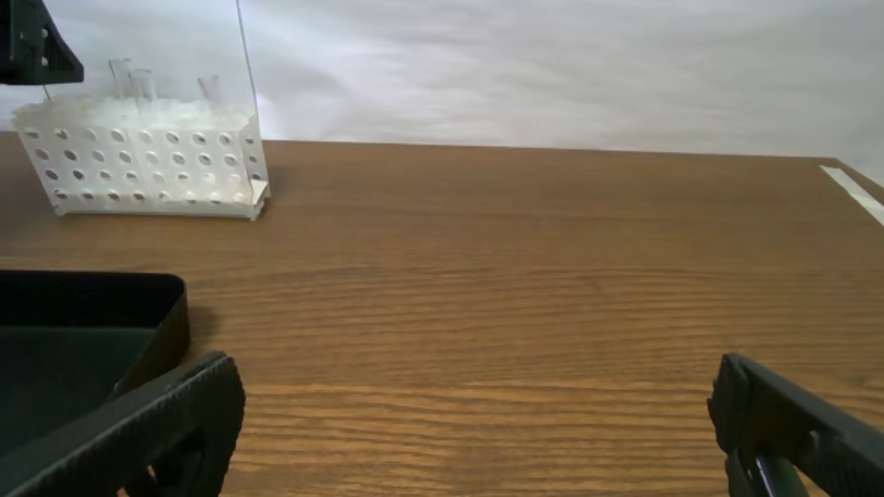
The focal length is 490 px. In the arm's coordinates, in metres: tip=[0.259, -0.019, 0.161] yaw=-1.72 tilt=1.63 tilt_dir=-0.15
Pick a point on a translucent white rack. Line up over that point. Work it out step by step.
Translucent white rack: at (121, 163)
Going straight down, the gripper lands: below the image
Error right in the image ≈ -0.316 m
Error up in the image ≈ 0.293 m
Image right, in the arm's axes = (cos(yaw), sin(yaw)) = (cos(-1.72), sin(-1.72)) = (-0.149, -0.989)
Image up, in the arm's axes = (-sin(yaw), cos(yaw)) = (0.989, -0.149)
Move = error right × image right + error up × image up = -0.316 × (-0.149, -0.989) + 0.293 × (0.989, -0.149) = (0.337, 0.269) m
New position = tip + move = (0.259, -0.019) + (0.337, 0.269) = (0.596, 0.250) m
Distance to move = √(0.337² + 0.269²) = 0.431 m
Lined up before the move (within 0.02 m)? 0.431 ≥ 0.02, so no
